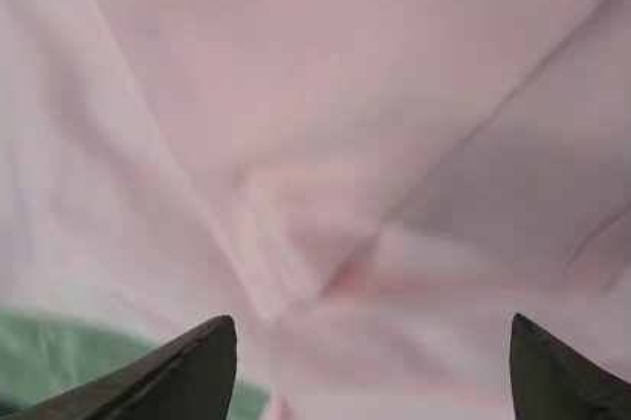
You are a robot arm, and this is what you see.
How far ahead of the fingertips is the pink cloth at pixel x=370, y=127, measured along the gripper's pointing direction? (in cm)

Something like 6 cm.

